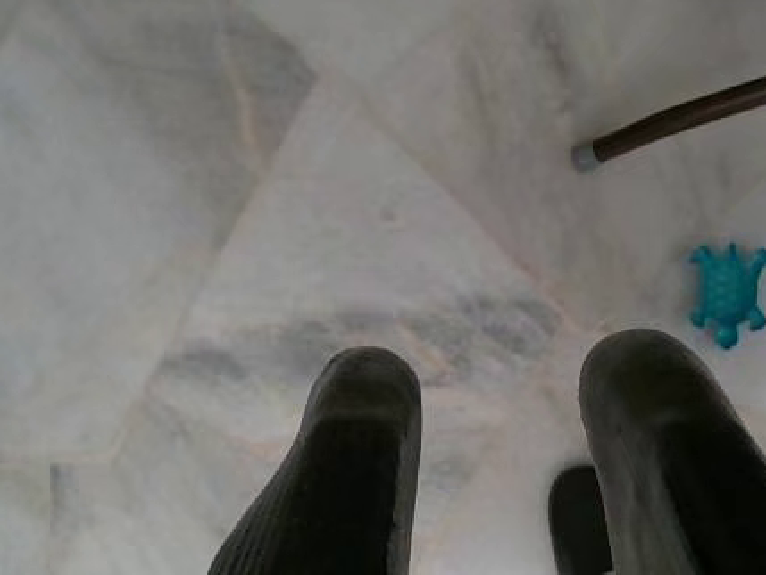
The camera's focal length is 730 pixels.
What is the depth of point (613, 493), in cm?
9.7
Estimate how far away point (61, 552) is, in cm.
67.1
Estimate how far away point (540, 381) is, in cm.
63.5
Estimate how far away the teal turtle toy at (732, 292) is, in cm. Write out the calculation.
Real span ≈ 8.7 cm
Endpoints: (732, 243), (732, 345)
Apparent span = 345 - 243 = 102 px
Depth = focal length * real span / apparent span = 730 * 8.7 / 102 = 62.3 cm
